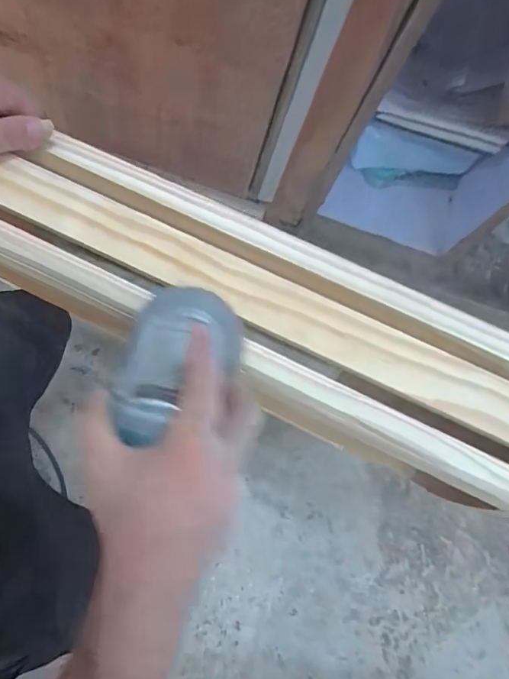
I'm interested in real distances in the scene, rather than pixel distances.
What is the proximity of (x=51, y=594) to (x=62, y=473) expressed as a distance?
31.6 cm

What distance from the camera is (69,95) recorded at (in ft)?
1.922

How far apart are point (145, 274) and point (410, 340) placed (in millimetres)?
212

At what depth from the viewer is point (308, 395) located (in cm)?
35.8

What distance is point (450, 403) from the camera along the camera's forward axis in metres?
0.358

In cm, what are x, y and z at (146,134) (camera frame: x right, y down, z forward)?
(-16.2, -27.9, 61.4)

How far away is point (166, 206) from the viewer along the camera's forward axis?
354mm

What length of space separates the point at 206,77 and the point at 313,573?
2.632 ft

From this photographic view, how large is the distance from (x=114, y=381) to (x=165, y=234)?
0.135 metres

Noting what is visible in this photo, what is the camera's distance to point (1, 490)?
1.573 ft

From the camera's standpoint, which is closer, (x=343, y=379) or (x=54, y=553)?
(x=343, y=379)

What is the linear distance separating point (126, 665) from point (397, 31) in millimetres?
559

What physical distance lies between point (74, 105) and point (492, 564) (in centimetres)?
106.1

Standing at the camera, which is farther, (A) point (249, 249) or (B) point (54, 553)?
(B) point (54, 553)

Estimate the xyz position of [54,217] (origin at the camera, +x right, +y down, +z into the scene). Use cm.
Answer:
(-16.9, -9.7, 34.0)

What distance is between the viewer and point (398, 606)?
819mm

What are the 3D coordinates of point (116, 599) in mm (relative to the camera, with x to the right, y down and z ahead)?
(-79, 147, 218)

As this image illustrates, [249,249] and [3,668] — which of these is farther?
[3,668]

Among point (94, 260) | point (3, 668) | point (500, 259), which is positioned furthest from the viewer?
point (500, 259)

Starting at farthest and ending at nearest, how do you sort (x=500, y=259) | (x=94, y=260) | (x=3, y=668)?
(x=500, y=259), (x=3, y=668), (x=94, y=260)

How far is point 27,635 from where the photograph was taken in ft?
1.435

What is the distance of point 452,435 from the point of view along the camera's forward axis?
36.3 cm

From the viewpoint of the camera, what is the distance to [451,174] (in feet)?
2.406
